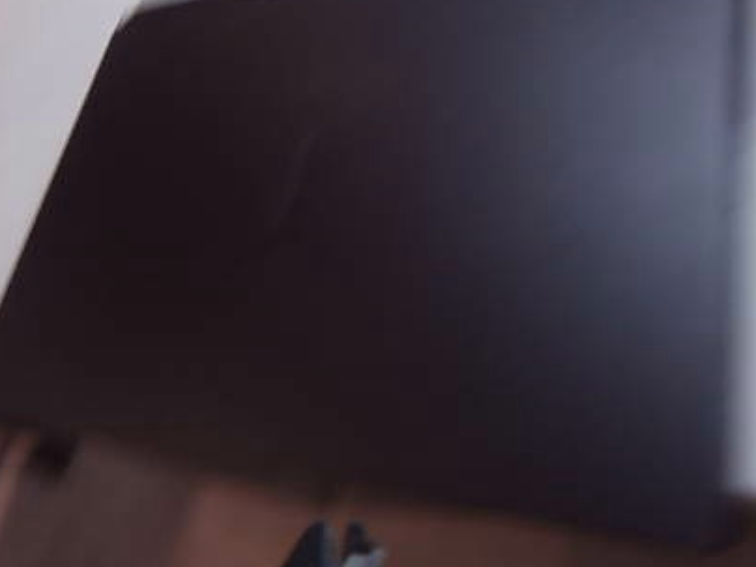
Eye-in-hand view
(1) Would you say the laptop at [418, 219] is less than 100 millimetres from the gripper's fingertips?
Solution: No.
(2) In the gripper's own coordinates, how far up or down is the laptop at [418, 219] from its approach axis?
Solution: 98 millimetres down.
